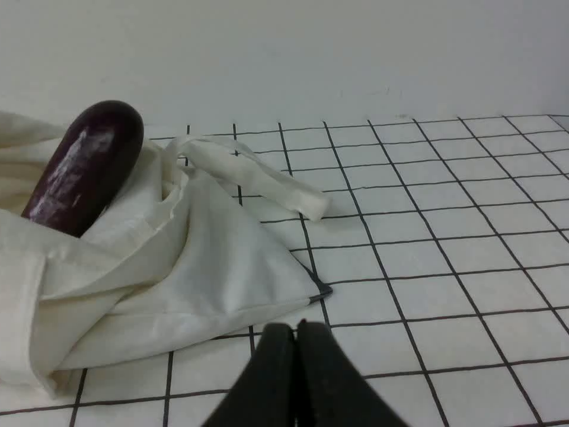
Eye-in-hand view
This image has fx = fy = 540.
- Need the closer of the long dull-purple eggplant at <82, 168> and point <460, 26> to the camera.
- the long dull-purple eggplant at <82, 168>
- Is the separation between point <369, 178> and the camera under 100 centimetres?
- yes
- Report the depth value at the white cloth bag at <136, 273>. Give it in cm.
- 30.2 centimetres
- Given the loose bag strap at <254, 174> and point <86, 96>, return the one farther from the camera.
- point <86, 96>
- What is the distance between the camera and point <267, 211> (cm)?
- 45.7 centimetres
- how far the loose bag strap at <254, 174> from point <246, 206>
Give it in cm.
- 2.9 centimetres
